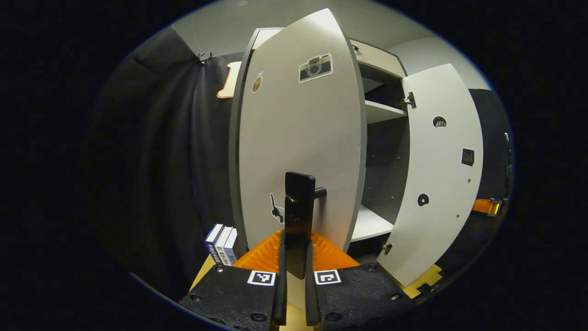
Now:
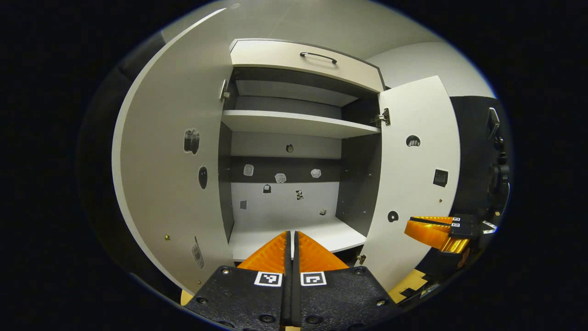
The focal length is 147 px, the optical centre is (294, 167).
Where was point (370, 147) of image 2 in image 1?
[397, 130]
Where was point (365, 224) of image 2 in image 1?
[393, 210]
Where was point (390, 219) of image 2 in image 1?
[420, 202]
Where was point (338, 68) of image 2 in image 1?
[361, 54]
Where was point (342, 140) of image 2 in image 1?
[368, 125]
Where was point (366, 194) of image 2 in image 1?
[394, 179]
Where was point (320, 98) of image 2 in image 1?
hidden
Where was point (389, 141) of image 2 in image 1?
[416, 123]
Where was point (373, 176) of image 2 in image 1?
[401, 160]
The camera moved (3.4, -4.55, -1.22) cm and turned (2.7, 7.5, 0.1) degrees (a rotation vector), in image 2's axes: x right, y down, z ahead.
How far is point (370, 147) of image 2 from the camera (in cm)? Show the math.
Same point in image 1: (397, 130)
Lens distortion: too large to triangulate
Estimated depth ~ 46.6 cm
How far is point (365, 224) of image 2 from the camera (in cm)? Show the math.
Same point in image 1: (393, 210)
Lens distortion: too large to triangulate
Estimated depth ~ 47.1 cm
